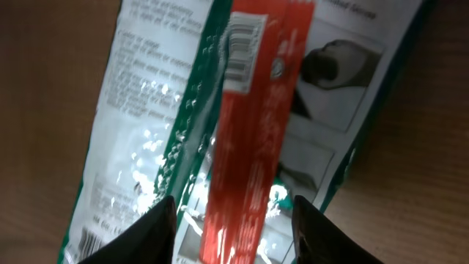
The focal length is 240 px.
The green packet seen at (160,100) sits 0.065 meters from the gripper's fingertips.
